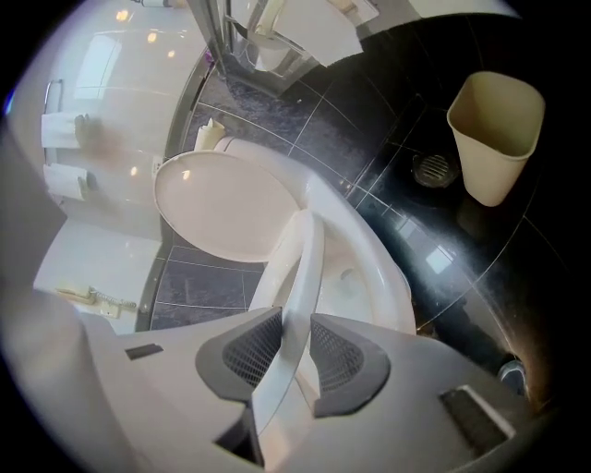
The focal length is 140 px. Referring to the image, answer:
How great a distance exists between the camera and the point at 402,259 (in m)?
0.475

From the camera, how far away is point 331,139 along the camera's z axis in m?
0.525

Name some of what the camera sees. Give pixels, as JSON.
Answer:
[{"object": "cream waste bin", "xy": [494, 134]}, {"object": "floor drain", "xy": [433, 169]}, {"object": "seat", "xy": [305, 269]}]

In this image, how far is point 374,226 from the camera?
0.602m

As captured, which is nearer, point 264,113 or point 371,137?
point 264,113

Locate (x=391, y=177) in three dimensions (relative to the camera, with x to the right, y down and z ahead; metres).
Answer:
(0.446, -0.297, 0.545)

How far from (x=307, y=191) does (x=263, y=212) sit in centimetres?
14.6

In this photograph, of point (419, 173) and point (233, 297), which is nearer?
point (419, 173)

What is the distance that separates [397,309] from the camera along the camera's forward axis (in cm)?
16.9

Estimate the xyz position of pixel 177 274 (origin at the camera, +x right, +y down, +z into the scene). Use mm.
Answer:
(-572, 161, 543)

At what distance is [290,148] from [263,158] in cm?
24.5

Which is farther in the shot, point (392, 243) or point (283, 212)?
point (392, 243)

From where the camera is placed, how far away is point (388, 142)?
1.839 ft

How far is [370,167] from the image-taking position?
2.124 feet

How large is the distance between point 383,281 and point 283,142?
1.900 ft

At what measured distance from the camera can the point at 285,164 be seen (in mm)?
395

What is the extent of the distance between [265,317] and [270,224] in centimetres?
35.9

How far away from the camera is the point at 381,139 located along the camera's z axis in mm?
564
